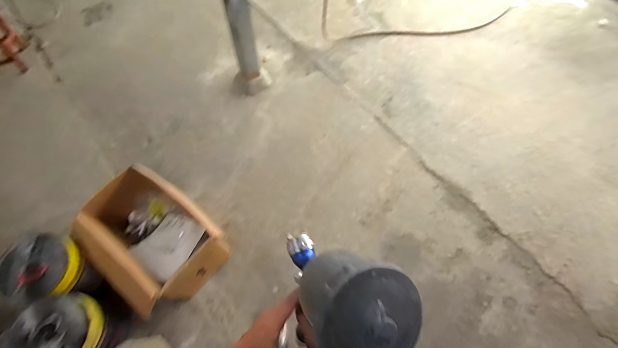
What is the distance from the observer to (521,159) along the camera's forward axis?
5.553 ft

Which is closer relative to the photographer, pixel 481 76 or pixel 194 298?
pixel 194 298

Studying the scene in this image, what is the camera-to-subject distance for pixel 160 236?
133.6 centimetres

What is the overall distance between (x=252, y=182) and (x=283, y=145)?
297 mm

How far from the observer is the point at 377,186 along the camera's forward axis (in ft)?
5.21

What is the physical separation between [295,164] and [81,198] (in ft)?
3.72

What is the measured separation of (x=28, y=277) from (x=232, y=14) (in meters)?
1.36

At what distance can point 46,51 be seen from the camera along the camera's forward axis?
202.1cm

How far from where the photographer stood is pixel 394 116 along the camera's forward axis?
1.77 m

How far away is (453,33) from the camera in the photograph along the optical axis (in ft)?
6.83

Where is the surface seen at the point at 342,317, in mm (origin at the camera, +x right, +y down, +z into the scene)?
(28, 120, 243)

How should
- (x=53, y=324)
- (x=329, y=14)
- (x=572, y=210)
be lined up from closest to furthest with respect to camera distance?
1. (x=53, y=324)
2. (x=572, y=210)
3. (x=329, y=14)

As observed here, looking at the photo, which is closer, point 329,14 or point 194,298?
point 194,298

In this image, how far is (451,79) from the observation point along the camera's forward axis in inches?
75.87

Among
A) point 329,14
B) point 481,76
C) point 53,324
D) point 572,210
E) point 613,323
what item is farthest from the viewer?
point 329,14

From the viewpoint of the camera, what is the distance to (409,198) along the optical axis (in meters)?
1.55

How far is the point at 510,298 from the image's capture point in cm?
132.2

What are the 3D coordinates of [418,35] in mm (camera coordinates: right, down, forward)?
(787, -999, 2083)

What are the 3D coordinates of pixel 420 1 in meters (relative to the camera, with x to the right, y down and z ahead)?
(0.846, -1.312, 2.205)

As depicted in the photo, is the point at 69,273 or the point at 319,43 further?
the point at 319,43

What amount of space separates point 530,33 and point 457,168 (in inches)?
45.92

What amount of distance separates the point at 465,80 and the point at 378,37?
677mm

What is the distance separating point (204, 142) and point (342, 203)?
2.914ft
